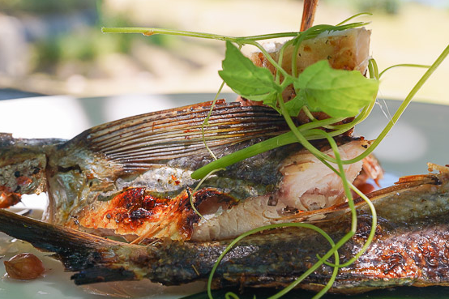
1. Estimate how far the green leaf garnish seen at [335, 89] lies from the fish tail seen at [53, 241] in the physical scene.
That's roughly 104 millimetres.
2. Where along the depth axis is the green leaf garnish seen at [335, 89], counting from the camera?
Depth: 240 millimetres.
